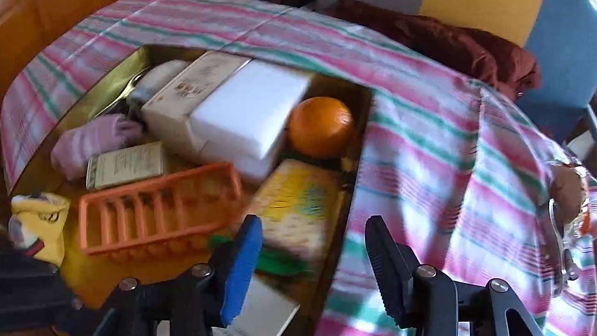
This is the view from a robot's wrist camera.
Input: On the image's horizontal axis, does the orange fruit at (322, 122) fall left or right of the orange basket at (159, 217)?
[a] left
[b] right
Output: [b] right
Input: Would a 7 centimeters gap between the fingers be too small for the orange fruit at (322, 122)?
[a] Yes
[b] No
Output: [b] No
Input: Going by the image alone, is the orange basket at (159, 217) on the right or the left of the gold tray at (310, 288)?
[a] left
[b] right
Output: [a] left
